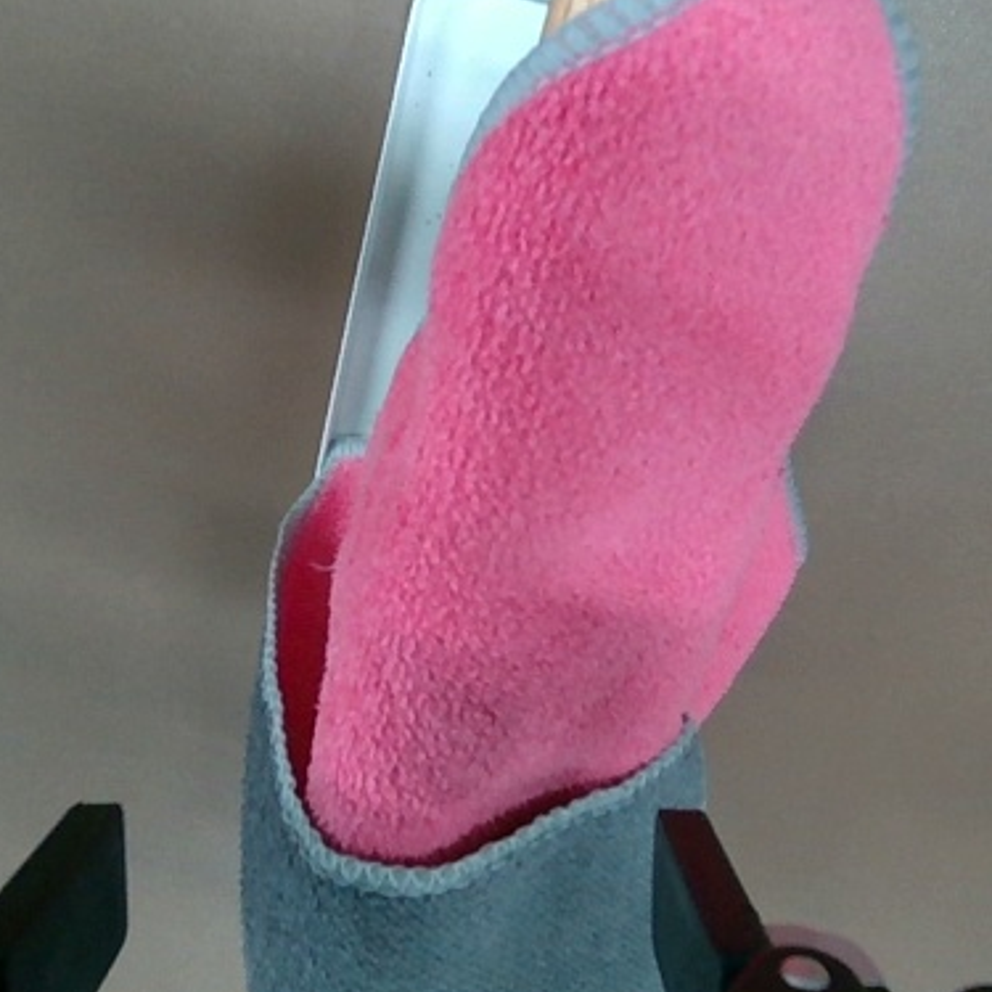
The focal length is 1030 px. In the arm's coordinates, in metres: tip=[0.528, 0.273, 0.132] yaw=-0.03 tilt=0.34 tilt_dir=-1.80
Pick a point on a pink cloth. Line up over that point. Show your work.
Pink cloth: at (543, 572)
Spot straight below the gripper: (392, 831)
Offset right in the image ≈ 0.024 m
Offset up in the image ≈ 0.047 m
Image right, in the arm's axes = (cos(yaw), sin(yaw)) = (cos(-0.03), sin(-0.03)) = (1.000, -0.030)
Image up, in the arm's axes = (-sin(yaw), cos(yaw)) = (0.030, 1.000)
Move = offset right * image right + offset up * image up = 0.024 * (1.000, -0.030) + 0.047 * (0.030, 1.000) = (0.025, 0.046) m
Target = tip + move = (0.528, 0.273) + (0.025, 0.046) = (0.553, 0.319) m
Distance to move = sqrt(0.025^2 + 0.046^2) = 0.052 m
Lined up before the move (within 0.02 m)? 0.052 >= 0.02, so no
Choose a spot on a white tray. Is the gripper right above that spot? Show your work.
White tray: at (474, 22)
Spot straight below the gripper: (392, 831)
Offset right in the image ≈ 0.008 m
Offset up in the image ≈ 0.117 m
Image right, in the arm's axes = (cos(yaw), sin(yaw)) = (cos(-0.03), sin(-0.03)) = (1.000, -0.030)
Image up, in the arm's axes = (-sin(yaw), cos(yaw)) = (0.030, 1.000)
Move = offset right * image right + offset up * image up = 0.008 * (1.000, -0.030) + 0.117 * (0.030, 1.000) = (0.012, 0.117) m
Target = tip + move = (0.528, 0.273) + (0.012, 0.117) = (0.540, 0.390) m
Distance to move = sqrt(0.012^2 + 0.117^2) = 0.118 m
Lined up (within 0.02 m)? 0.118 >= 0.02, so no
